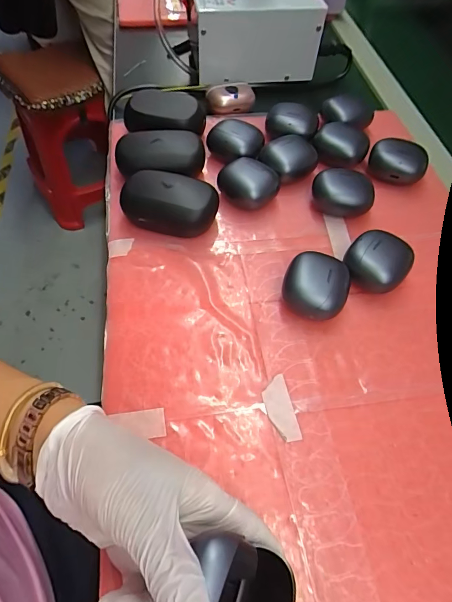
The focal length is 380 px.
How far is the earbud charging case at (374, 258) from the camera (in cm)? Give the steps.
Opposite edges: (398, 237), (360, 288)
Real span: about 5.4 cm
Span in pixels = sqrt((398 - 360)^2 + (288 - 237)^2) = 64 px
Depth = focal length * real span / span in pixels = 380 * 5.4 / 64 = 32.1 cm
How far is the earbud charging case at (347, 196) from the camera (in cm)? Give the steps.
Opposite edges: (311, 193), (374, 193)
Real span: about 6.1 cm
Span in pixels = 374 - 311 = 63 px
Depth = focal length * real span / span in pixels = 380 * 6.1 / 63 = 36.8 cm
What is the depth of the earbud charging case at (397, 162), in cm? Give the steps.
Opposite edges: (367, 162), (428, 162)
Real span: about 6.3 cm
Span in pixels = 428 - 367 = 61 px
Depth = focal length * real span / span in pixels = 380 * 6.3 / 61 = 39.2 cm
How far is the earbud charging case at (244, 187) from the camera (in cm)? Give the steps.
Opposite edges: (229, 163), (268, 202)
Real span: about 5.4 cm
Span in pixels = sqrt((268 - 229)^2 + (202 - 163)^2) = 55 px
Depth = focal length * real span / span in pixels = 380 * 5.4 / 55 = 37.3 cm
